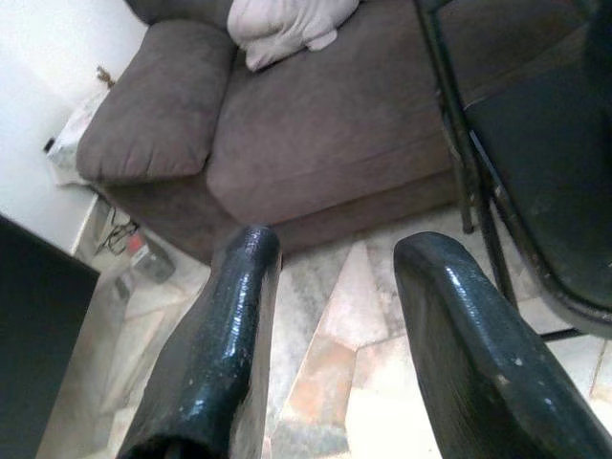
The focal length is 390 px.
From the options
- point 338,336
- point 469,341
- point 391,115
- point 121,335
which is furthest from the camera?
point 121,335

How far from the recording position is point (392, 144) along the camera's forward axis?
68.8 centimetres

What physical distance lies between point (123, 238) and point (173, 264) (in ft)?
1.223

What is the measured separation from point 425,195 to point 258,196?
34.9cm

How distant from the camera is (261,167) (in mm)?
729

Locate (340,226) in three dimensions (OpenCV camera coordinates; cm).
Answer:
(7.7, -0.1, 90.1)

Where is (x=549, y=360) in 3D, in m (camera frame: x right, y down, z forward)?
(0.036, 0.020, 0.057)

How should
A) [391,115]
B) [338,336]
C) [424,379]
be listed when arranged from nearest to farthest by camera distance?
1. [424,379]
2. [391,115]
3. [338,336]

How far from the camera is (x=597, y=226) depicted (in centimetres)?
37.6

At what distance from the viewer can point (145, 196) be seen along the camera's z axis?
0.794 m

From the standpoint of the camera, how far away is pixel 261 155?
0.723 m

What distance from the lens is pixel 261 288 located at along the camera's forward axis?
7.4 cm

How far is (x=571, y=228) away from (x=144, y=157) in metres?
0.655

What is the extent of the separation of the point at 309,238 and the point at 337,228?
0.074m

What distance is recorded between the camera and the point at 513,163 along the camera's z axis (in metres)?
0.464

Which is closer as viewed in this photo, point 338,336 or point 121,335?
point 338,336

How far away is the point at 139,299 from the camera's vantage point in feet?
4.279

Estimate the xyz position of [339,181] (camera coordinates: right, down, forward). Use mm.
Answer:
(62, -86, 740)

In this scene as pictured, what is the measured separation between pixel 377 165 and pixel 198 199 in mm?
369

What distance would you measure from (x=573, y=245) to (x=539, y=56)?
0.333 m

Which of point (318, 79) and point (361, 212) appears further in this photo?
point (361, 212)

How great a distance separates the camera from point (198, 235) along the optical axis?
2.972 ft

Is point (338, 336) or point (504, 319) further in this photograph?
point (338, 336)
